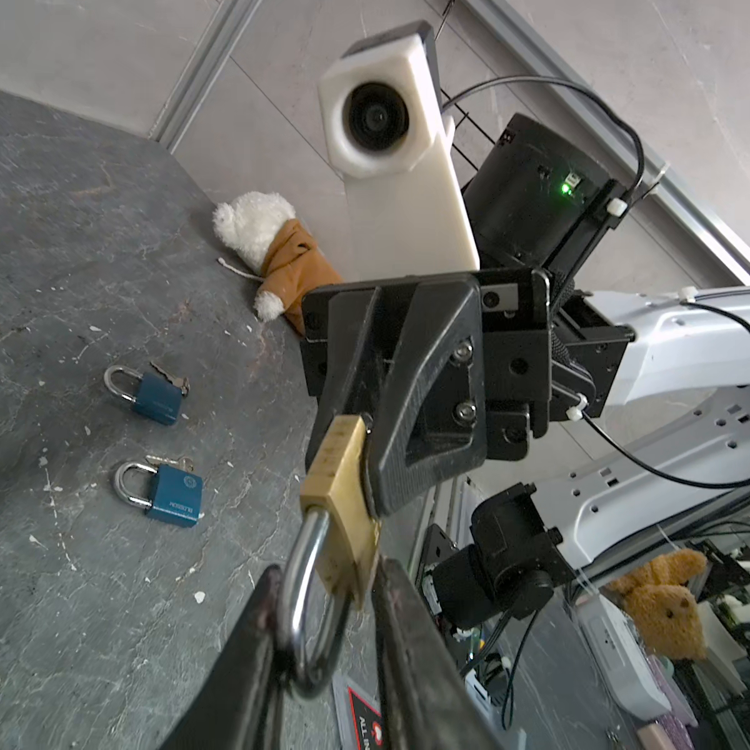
What's the offset between my fingertips and the rectangular brass padlock, per axis of my own frame? Reply in plain English. Answer: 0.1cm to the right, 2.3cm up and 0.7cm forward, relative to the hand.
For this image, determine the depth of the lock at (174, 506). Reply in plain English. Answer: The camera is 29.4cm from the lock at (174, 506).
Do I correct left or right to get aligned with the lock at (174, 506)? Reply in plain English. Answer: Going by the photo, left.
